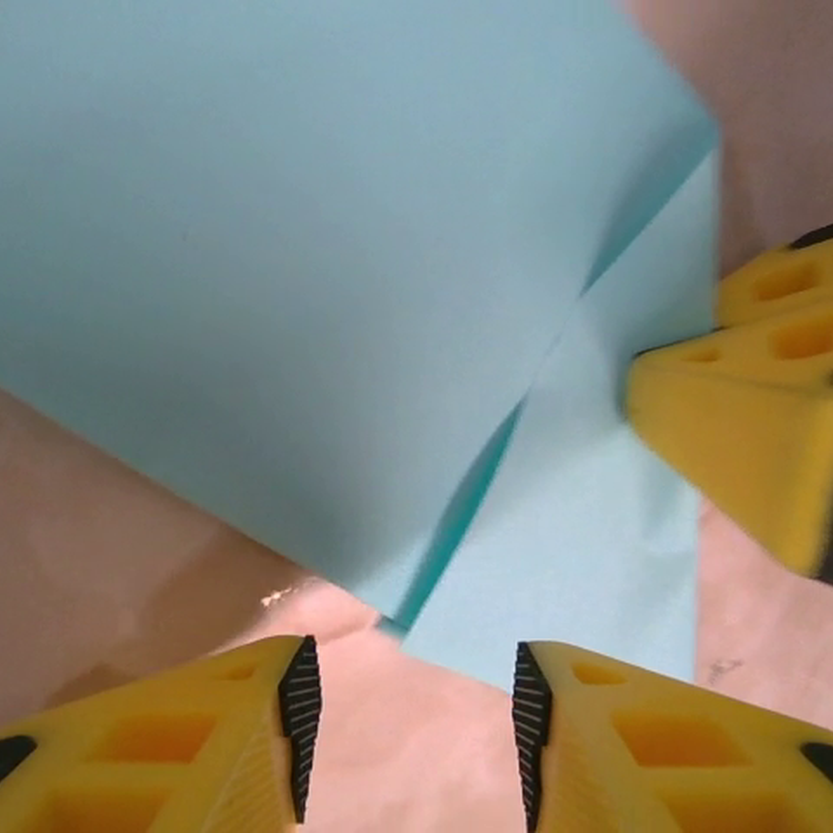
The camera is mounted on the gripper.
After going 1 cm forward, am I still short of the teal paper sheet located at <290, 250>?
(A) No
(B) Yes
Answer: B
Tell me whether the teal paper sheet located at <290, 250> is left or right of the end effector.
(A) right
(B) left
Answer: B
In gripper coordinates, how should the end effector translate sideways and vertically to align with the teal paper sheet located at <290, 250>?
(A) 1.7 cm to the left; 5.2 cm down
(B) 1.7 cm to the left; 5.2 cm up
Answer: B
